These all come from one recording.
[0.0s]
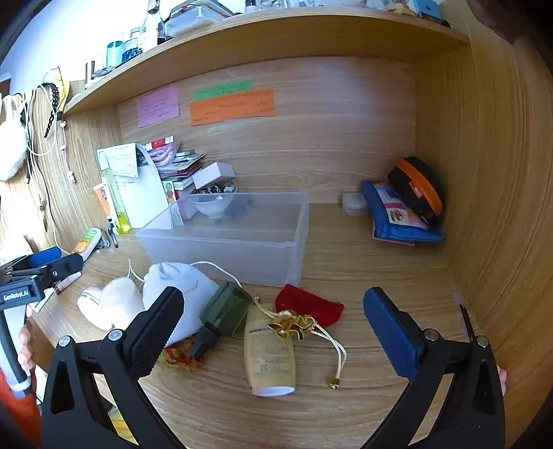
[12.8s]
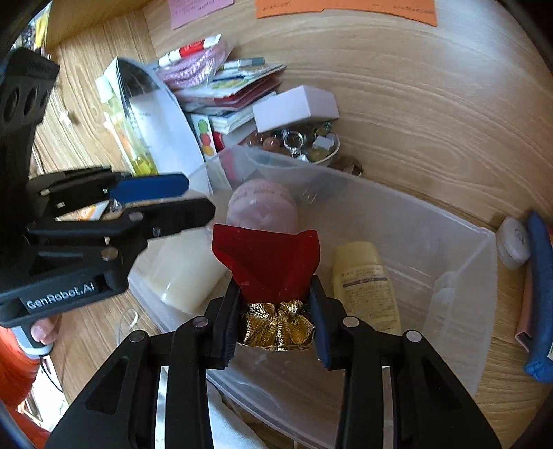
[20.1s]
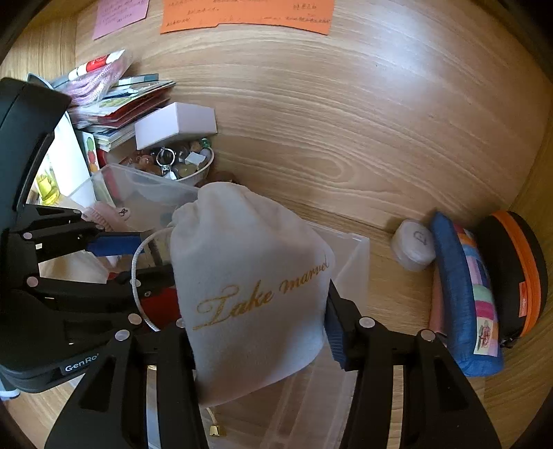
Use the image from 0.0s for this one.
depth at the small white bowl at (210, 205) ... 0.427m
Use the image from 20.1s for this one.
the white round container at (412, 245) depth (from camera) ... 0.214m
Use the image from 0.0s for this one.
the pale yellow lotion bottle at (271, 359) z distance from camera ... 0.164m
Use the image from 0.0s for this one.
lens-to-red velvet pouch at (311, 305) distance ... 0.225m
